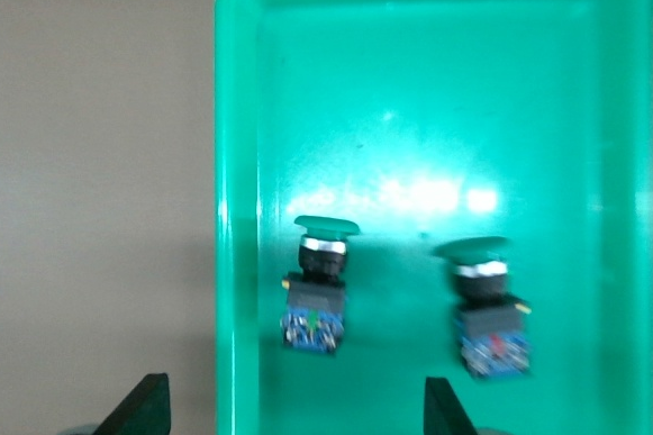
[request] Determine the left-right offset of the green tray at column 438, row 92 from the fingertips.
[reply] Right by 3.2 in.
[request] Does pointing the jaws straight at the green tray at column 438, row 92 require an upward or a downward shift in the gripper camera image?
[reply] Up.
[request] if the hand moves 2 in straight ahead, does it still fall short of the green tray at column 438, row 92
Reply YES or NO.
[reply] YES.
